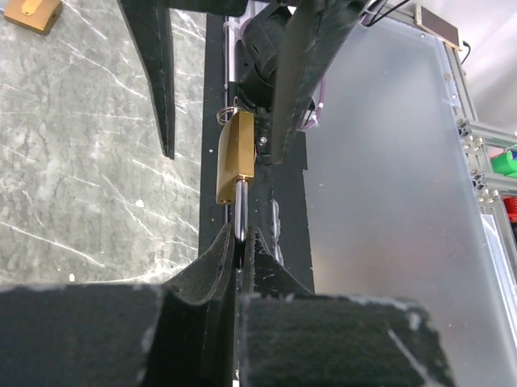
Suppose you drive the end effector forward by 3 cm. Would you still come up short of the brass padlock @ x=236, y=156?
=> No
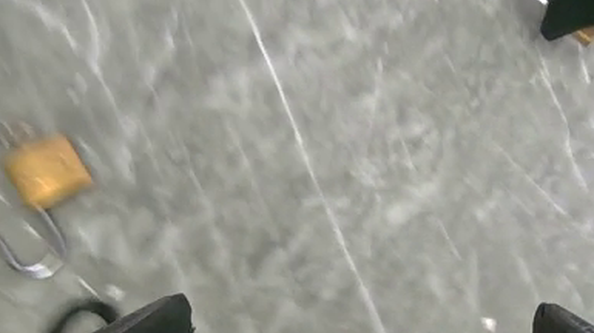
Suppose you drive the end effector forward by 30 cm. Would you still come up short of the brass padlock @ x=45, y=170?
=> No
